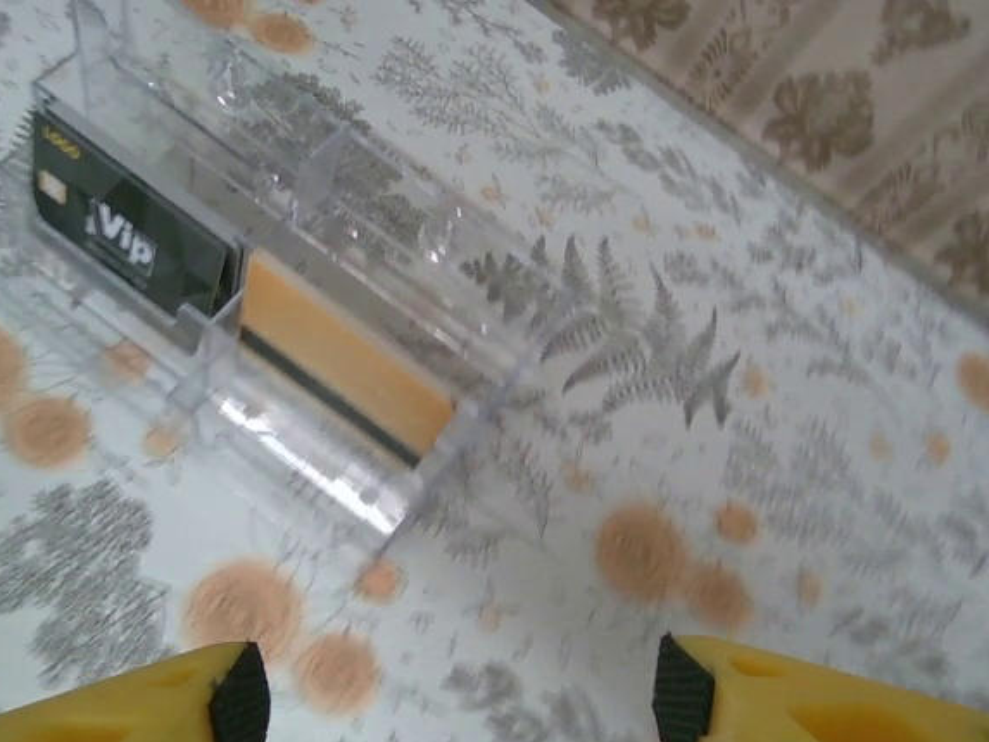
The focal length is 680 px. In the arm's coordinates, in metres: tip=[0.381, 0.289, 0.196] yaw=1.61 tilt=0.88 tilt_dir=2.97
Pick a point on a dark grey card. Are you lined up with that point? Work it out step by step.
Dark grey card: pixel (123, 233)
Where the gripper would land, going straight down: (342, 699)
Offset right in the picture ≈ -0.094 m
Offset up in the picture ≈ 0.156 m
Picture right, in the arm's axes = (cos(yaw), sin(yaw)) = (cos(1.61), sin(1.61)) = (-0.039, 0.999)
Picture up, in the arm's axes = (-sin(yaw), cos(yaw)) = (-0.999, -0.039)
Move = offset right × picture right + offset up × picture up = -0.094 × (-0.039, 0.999) + 0.156 × (-0.999, -0.039) = (-0.152, -0.100) m
Goal = tip + move = (0.381, 0.289) + (-0.152, -0.100) = (0.229, 0.189) m
Distance to move = √((-0.152)² + (-0.100)²) = 0.182 m
Lined up (within 0.02 m)? 0.182 ≥ 0.02, so no
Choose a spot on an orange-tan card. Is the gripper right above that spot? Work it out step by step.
Orange-tan card: pixel (347, 354)
Where the gripper would land, going straight down: (342, 699)
Offset right in the picture ≈ -0.011 m
Offset up in the picture ≈ 0.110 m
Picture right, in the arm's axes = (cos(yaw), sin(yaw)) = (cos(1.61), sin(1.61)) = (-0.039, 0.999)
Picture up, in the arm's axes = (-sin(yaw), cos(yaw)) = (-0.999, -0.039)
Move = offset right × picture right + offset up × picture up = -0.011 × (-0.039, 0.999) + 0.110 × (-0.999, -0.039) = (-0.109, -0.015) m
Goal = tip + move = (0.381, 0.289) + (-0.109, -0.015) = (0.272, 0.274) m
Distance to move = √((-0.109)² + (-0.015)²) = 0.110 m
Lined up (within 0.02 m)? 0.110 ≥ 0.02, so no
